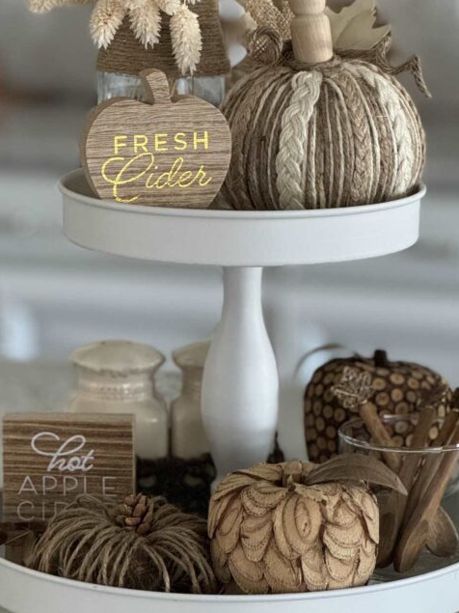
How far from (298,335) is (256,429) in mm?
1690

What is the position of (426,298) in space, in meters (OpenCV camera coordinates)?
(0.36, -0.01, 2.59)

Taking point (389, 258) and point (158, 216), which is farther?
point (389, 258)

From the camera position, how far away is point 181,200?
2.87ft

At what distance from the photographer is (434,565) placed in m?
0.93

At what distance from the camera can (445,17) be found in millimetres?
3237

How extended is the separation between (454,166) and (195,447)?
162 cm

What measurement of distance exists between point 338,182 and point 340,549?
22 cm

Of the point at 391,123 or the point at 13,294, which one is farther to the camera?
the point at 13,294

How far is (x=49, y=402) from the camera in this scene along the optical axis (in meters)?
1.60

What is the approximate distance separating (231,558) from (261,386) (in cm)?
15

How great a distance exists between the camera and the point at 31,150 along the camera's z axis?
270 centimetres

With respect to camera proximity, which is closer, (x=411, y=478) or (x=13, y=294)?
(x=411, y=478)

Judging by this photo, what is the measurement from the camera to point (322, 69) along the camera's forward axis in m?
0.89

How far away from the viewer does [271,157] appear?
0.87 metres

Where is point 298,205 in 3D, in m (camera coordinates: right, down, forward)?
(0.04, -0.06, 0.87)

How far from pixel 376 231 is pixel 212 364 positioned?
16 centimetres

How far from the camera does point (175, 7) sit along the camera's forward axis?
882 millimetres

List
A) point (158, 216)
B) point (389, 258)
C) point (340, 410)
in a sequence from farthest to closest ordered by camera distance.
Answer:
point (389, 258) > point (340, 410) > point (158, 216)

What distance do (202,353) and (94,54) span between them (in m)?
2.35

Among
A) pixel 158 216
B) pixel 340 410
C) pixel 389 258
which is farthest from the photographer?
pixel 389 258

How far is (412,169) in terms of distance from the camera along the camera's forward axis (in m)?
0.91

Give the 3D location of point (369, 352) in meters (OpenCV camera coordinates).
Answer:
(0.26, 0.09, 2.61)
